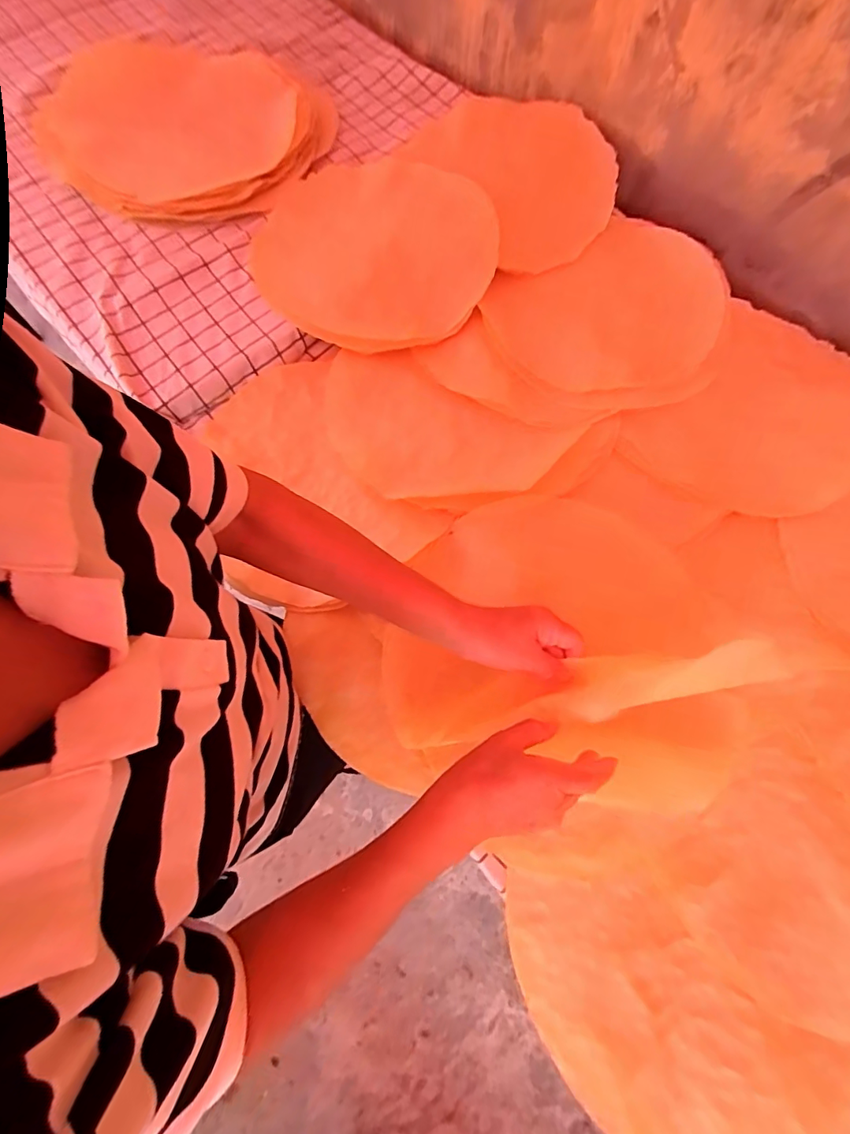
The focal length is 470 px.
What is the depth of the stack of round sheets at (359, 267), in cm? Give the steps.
Edges: (250, 255), (499, 255)
True size ≈ 37.4 cm
Size in the image = 499 - 250 = 249 px
Distance = focal length × true size / size in the image = 470 × 37.4 / 249 = 70.6 cm
